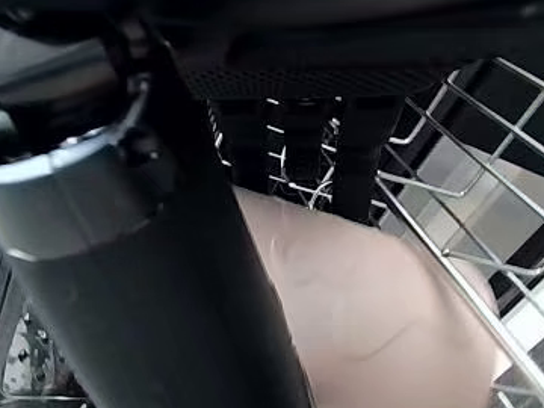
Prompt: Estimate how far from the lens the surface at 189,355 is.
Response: About 7.3cm

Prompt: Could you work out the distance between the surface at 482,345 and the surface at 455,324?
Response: About 1.2cm

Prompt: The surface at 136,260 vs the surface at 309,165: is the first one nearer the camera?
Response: Yep

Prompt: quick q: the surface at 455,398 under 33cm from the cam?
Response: Yep

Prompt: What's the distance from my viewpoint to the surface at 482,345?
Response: About 14.9cm

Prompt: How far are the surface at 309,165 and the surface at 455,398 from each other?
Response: About 8.8cm

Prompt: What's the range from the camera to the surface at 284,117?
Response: About 13.6cm

